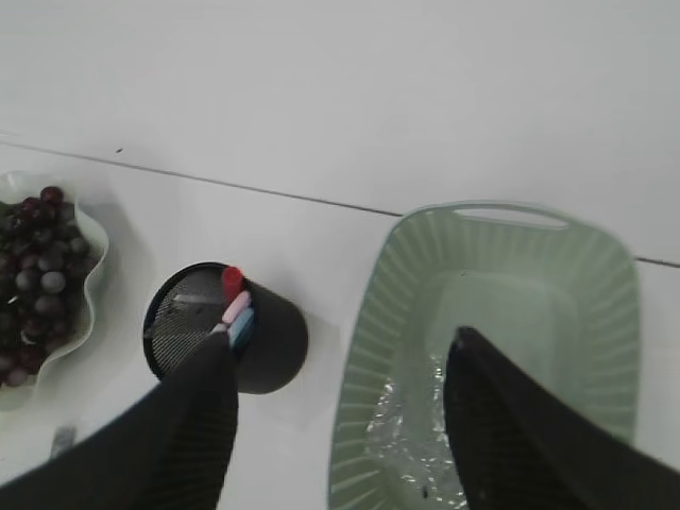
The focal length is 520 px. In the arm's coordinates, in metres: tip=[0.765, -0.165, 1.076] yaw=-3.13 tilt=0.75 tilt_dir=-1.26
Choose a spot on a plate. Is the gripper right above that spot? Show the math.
Plate: pixel (90, 267)
Where the gripper would land: (430, 370)
Offset right in the picture ≈ -0.295 m
Offset up in the picture ≈ 0.094 m
Picture right, in the arm's axes = (cos(yaw), sin(yaw)) = (cos(-3.13), sin(-3.13)) = (-1.000, -0.012)
Picture up, in the arm's axes = (-sin(yaw), cos(yaw)) = (0.012, -1.000)
Move = offset right × picture right + offset up × picture up = -0.295 × (-1.000, -0.012) + 0.094 × (0.012, -1.000) = (0.296, -0.090) m
New position = tip + move = (0.765, -0.165) + (0.296, -0.090) = (1.061, -0.255) m
Length of the move = √(0.296² + (-0.090)²) = 0.309 m
Lined up (within 0.02 m)? 0.309 ≥ 0.02, so no
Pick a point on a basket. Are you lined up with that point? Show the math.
Basket: pixel (499, 267)
Where the gripper would land: (430, 370)
Offset right in the picture ≈ 0.056 m
Offset up in the picture ≈ 0.074 m
Picture right, in the arm's axes = (cos(yaw), sin(yaw)) = (cos(-3.13), sin(-3.13)) = (-1.000, -0.012)
Picture up, in the arm's axes = (-sin(yaw), cos(yaw)) = (0.012, -1.000)
Move = offset right × picture right + offset up × picture up = 0.056 × (-1.000, -0.012) + 0.074 × (0.012, -1.000) = (-0.055, -0.075) m
New position = tip + move = (0.765, -0.165) + (-0.055, -0.075) = (0.710, -0.240) m
Length of the move = √((-0.055)² + (-0.075)²) = 0.093 m
Lined up (within 0.02 m)? 0.093 ≥ 0.02, so no
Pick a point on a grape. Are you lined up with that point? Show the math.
Grape: pixel (27, 276)
Where the gripper would land: (430, 370)
Offset right in the picture ≈ -0.319 m
Offset up in the picture ≈ 0.080 m
Picture right, in the arm's axes = (cos(yaw), sin(yaw)) = (cos(-3.13), sin(-3.13)) = (-1.000, -0.012)
Picture up, in the arm's axes = (-sin(yaw), cos(yaw)) = (0.012, -1.000)
Move = offset right × picture right + offset up × picture up = -0.319 × (-1.000, -0.012) + 0.080 × (0.012, -1.000) = (0.320, -0.076) m
New position = tip + move = (0.765, -0.165) + (0.320, -0.076) = (1.085, -0.241) m
Length of the move = √(0.320² + (-0.076)²) = 0.329 m
Lined up (within 0.02 m)? 0.329 ≥ 0.02, so no
